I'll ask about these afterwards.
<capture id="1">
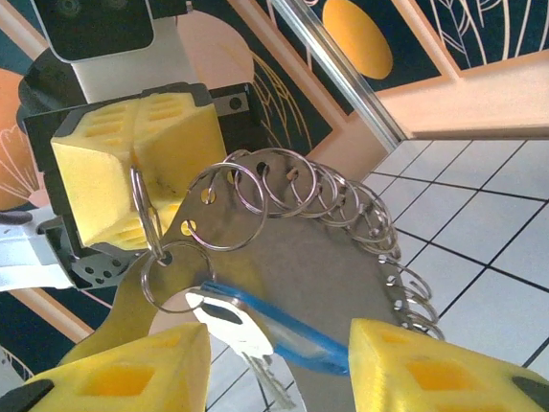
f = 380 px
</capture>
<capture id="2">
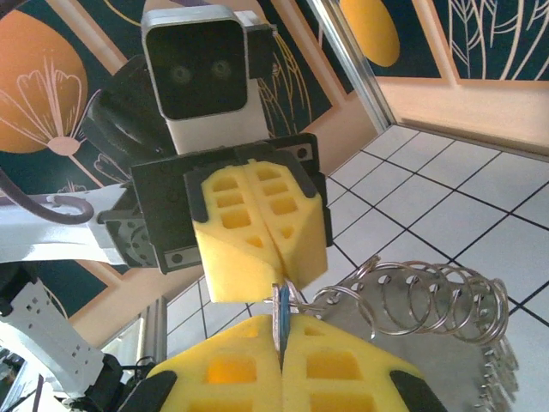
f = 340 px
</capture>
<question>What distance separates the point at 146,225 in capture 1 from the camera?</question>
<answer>~3.9 in</answer>
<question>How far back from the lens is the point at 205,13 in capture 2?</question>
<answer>~5.8 in</answer>
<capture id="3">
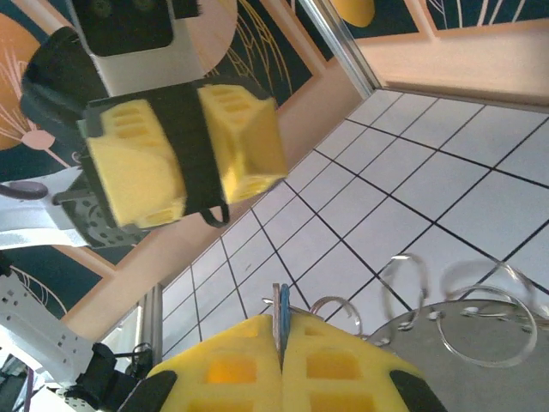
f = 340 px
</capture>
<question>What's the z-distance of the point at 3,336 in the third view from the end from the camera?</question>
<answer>~28.9 in</answer>
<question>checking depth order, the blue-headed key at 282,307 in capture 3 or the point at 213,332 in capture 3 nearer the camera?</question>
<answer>the blue-headed key at 282,307 in capture 3</answer>
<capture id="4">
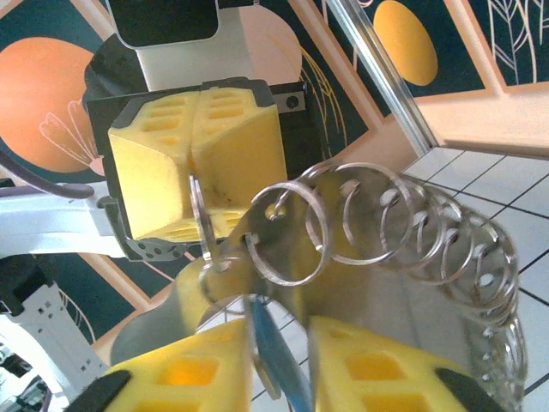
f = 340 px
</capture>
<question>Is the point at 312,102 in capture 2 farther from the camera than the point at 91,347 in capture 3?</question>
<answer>yes</answer>
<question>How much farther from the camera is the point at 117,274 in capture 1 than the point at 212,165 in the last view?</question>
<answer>7.4 in</answer>
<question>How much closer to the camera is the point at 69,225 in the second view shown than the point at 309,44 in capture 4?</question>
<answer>17.4 in</answer>
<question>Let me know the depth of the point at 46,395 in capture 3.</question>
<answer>~19.0 in</answer>
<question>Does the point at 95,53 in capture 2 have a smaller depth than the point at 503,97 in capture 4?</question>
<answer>no</answer>
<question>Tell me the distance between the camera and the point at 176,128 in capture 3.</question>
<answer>~6.9 in</answer>
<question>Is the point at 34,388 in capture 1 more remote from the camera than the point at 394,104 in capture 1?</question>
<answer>no</answer>
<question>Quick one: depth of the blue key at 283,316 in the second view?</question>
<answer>~3.3 in</answer>
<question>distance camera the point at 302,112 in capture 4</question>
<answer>~6.5 in</answer>
